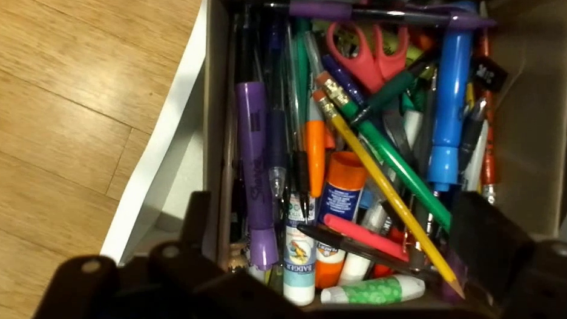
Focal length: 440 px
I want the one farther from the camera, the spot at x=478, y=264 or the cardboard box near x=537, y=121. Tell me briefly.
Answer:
the cardboard box near x=537, y=121
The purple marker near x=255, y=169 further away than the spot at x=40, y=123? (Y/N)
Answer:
N
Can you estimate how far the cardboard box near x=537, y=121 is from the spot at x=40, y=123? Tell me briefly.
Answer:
Approximately 30.0 inches.
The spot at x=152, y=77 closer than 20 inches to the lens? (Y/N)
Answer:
N
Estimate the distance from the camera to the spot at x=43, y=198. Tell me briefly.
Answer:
Approximately 30.7 inches.
